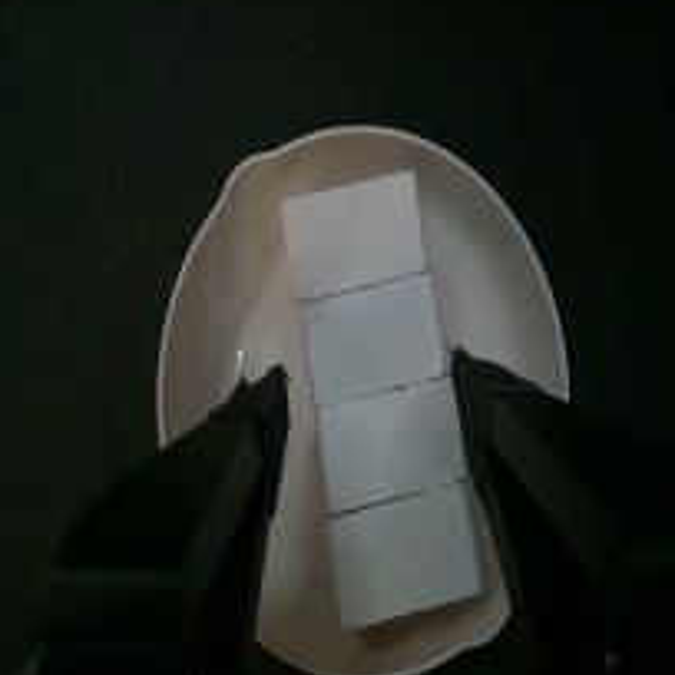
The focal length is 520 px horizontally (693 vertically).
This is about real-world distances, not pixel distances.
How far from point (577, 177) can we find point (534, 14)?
0.05 m

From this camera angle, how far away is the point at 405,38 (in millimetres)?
194

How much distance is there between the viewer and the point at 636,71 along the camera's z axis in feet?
0.63

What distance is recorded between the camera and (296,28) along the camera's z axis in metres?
0.19

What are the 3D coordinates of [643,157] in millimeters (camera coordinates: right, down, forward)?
(113, -50, 189)

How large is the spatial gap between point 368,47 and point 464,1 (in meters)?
0.04

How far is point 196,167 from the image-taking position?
0.618 feet

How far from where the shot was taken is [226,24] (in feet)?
0.64

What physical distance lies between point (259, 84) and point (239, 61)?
0.01m

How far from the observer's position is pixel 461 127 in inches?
7.50

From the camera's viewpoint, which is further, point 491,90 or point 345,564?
point 491,90

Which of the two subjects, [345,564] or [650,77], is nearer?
[345,564]

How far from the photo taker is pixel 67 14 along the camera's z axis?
0.20 m

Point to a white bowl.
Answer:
(233, 286)

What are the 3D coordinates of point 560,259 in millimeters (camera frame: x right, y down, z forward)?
(81, -21, 186)

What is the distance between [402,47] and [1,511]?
18.8cm

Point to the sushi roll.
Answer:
[378,398]

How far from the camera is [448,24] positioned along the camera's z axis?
19.5 centimetres
